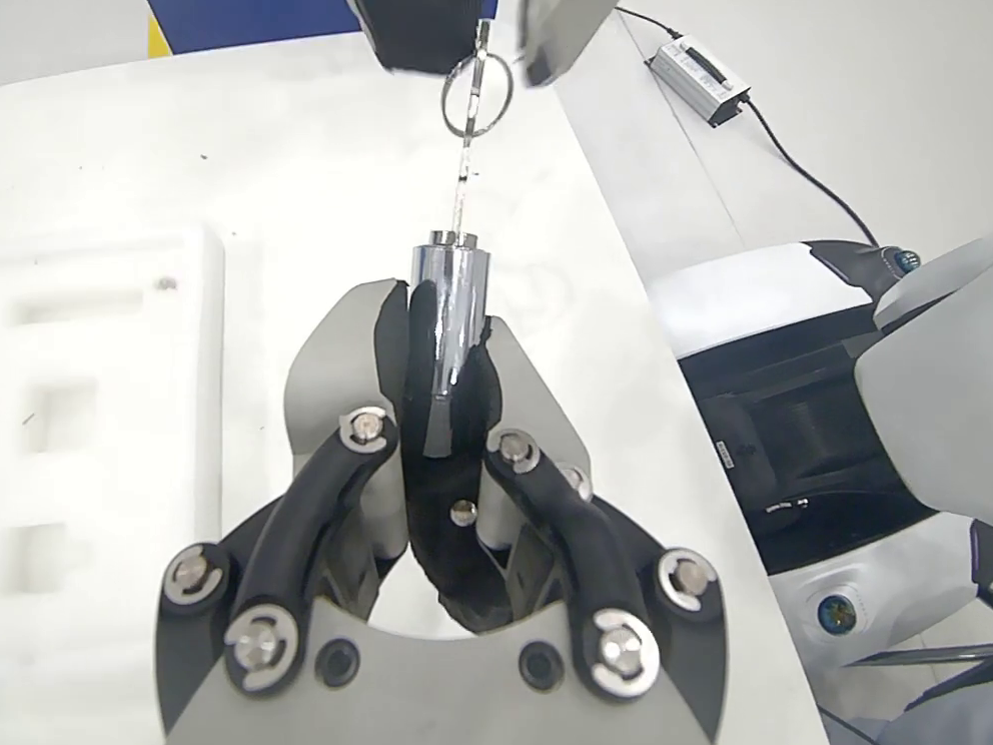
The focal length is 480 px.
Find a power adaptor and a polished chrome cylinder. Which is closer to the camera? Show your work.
Power adaptor: pixel (691, 70), depth: about 131.2 cm
Polished chrome cylinder: pixel (450, 272), depth: about 10.9 cm
Comparison: 10.9 < 131.2
Closer: polished chrome cylinder
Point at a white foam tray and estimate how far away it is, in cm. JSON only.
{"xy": [58, 449], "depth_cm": 30.9}
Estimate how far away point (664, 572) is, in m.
0.07
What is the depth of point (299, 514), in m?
0.07
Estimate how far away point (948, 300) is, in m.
0.32
